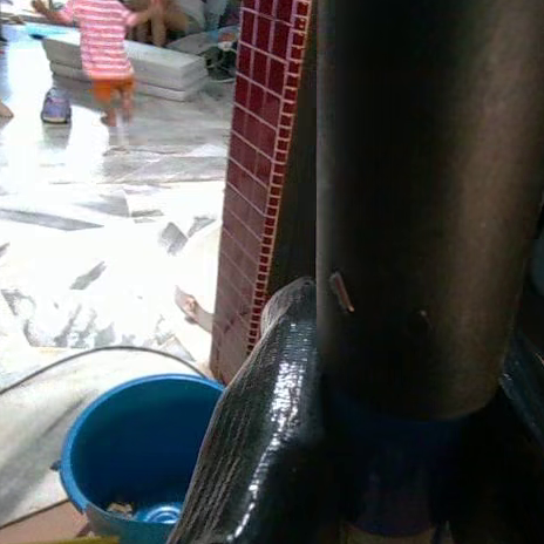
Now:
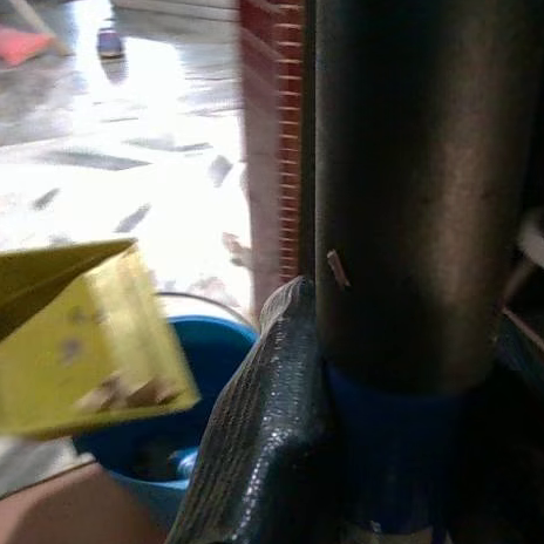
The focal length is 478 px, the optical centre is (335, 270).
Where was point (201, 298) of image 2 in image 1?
[158, 352]
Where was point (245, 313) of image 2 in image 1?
[202, 366]
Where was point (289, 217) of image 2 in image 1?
[265, 278]
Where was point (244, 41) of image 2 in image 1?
[241, 140]
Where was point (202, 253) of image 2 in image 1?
[158, 311]
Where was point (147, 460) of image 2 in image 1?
[118, 497]
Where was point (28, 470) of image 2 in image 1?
out of view
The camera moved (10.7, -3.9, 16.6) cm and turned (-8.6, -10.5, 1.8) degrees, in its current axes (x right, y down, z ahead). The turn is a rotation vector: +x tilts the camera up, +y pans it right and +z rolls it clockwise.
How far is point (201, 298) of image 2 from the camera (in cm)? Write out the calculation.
Match in image 1: (158, 352)
Lens distortion: small
With the camera's turn undone = (158, 352) rotated by (8.6, 10.5, -1.8) degrees = (256, 281)
Disparity in x = 256 - 201 = 55 px
Pixels from centre = 256 - 335 = -79 px
Depth = (focal length * move right - pixels from centre * move ahead) / disparity = (478 * 10.7 - (-79) * 16.6) / 55 = (5114.6 - (-1311.4)) / 55 = 6426 / 55 = 116.8 cm
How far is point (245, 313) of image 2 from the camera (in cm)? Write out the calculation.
Match in image 1: (202, 366)
Lens distortion: small
With the camera's turn undone = (202, 366) rotated by (8.6, 10.5, -1.8) degrees = (296, 294)
Disparity in x = 296 - 245 = 51 px
Pixels from centre = 296 - 335 = -39 px
Depth = (focal length * move right - pixels from centre * move ahead) / disparity = (478 * 10.7 - (-39) * 16.6) / 51 = (5114.6 - (-647.4)) / 51 = 5762 / 51 = 113.0 cm
